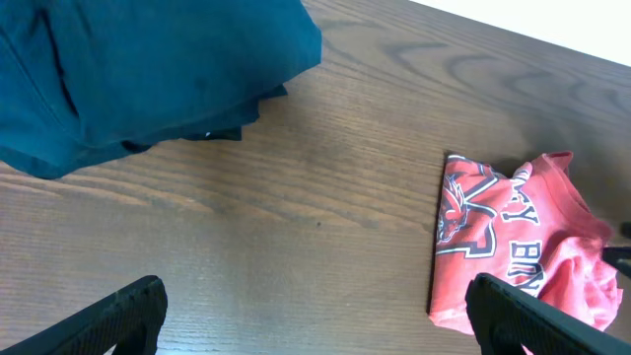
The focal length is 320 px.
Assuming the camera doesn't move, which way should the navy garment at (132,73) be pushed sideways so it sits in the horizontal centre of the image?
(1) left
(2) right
(2) right

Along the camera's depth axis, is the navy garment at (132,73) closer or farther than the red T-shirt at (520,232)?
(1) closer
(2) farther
(1) closer

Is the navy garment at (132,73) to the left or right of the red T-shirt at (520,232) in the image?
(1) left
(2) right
(1) left

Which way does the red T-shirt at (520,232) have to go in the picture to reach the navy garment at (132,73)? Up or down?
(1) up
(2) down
(1) up

